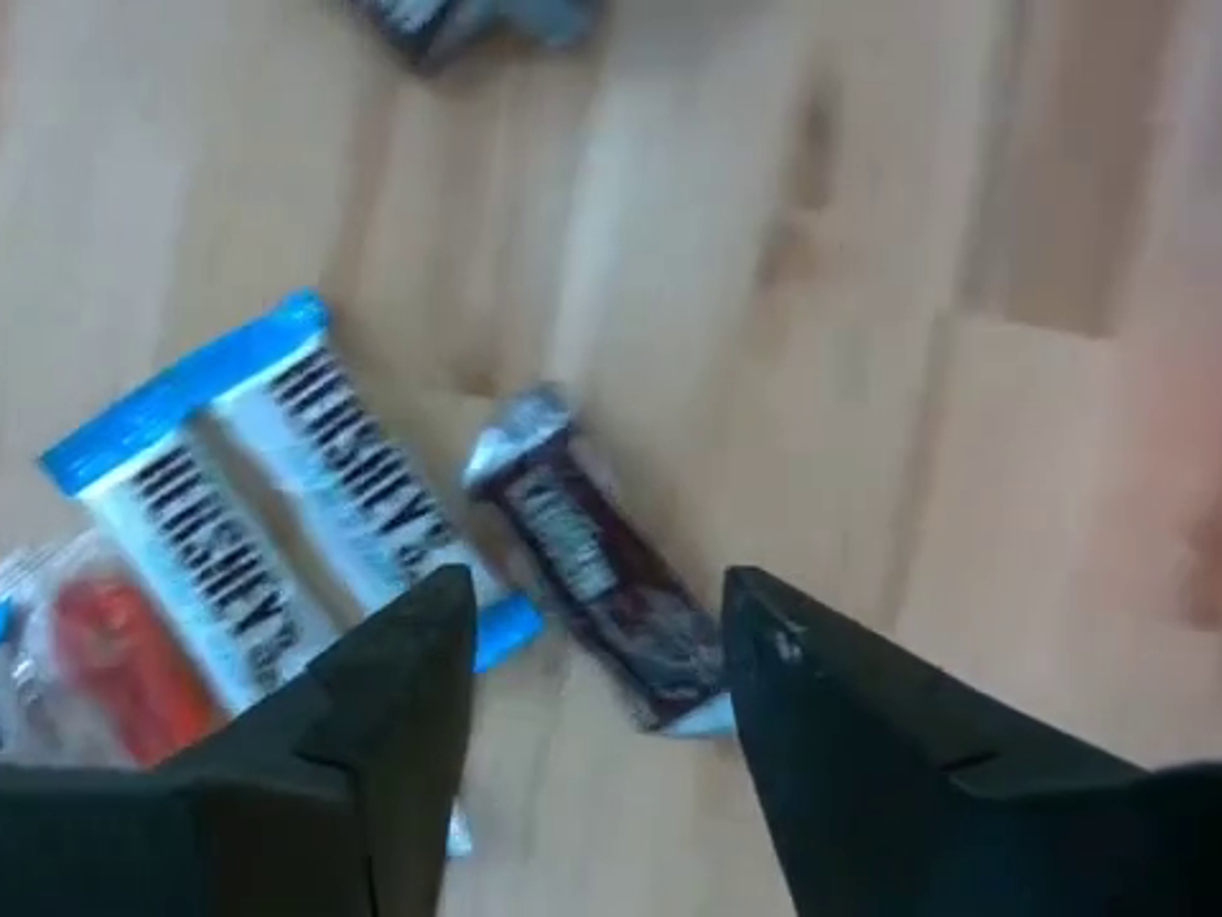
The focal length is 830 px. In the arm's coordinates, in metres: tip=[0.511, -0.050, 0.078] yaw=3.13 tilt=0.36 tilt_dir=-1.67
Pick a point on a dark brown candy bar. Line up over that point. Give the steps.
Dark brown candy bar: at (637, 620)
Where the gripper would land: (570, 557)
Error right in the picture ≈ 0.015 m
Error up in the picture ≈ -0.014 m
Picture right, in the arm's axes = (cos(yaw), sin(yaw)) = (cos(3.13), sin(3.13)) = (-1.000, 0.012)
Picture up, in the arm's axes = (-sin(yaw), cos(yaw)) = (-0.012, -1.000)
Move = error right × picture right + error up × picture up = 0.015 × (-1.000, 0.012) + (-0.014) × (-0.012, -1.000) = (-0.015, 0.014) m
New position = tip + move = (0.511, -0.050) + (-0.015, 0.014) = (0.496, -0.036) m
Length of the move = √((-0.015)² + 0.014²) = 0.021 m
Lined up to begin with (within 0.02 m)? 0.021 ≥ 0.02, so no
